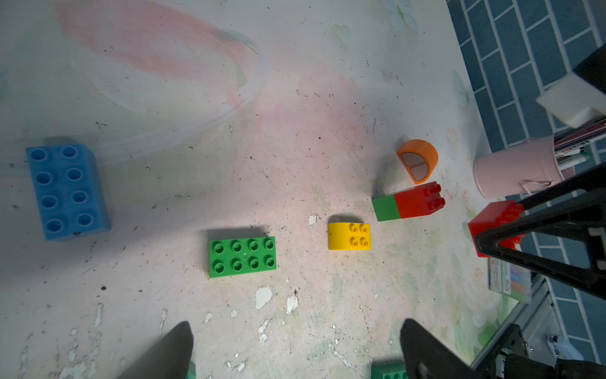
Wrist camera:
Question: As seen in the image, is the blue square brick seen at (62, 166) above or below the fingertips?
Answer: Above.

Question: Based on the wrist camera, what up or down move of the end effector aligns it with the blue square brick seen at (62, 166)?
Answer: Up by 4.0 cm.

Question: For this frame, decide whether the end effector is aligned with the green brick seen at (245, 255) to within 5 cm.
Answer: No.

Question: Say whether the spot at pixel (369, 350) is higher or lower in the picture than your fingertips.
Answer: Lower.

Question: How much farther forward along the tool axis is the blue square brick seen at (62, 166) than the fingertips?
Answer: Approximately 8.8 cm.

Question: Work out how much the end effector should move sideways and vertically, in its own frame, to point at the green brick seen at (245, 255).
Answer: Left by 4.9 cm, then down by 4.5 cm.

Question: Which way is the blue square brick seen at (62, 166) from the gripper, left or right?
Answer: Left.

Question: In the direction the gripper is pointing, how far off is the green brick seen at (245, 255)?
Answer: Approximately 9.7 cm.

